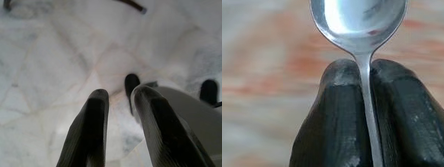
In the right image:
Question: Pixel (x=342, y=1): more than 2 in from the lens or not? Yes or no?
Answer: yes

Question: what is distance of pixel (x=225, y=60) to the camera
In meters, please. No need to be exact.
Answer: roughly 0.30 m

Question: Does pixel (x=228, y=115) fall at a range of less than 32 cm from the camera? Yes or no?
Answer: yes

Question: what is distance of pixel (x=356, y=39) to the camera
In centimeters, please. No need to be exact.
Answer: roughly 12 cm

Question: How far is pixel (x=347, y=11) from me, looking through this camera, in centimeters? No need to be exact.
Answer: roughly 12 cm

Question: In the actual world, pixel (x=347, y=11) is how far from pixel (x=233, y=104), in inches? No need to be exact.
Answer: roughly 7 in

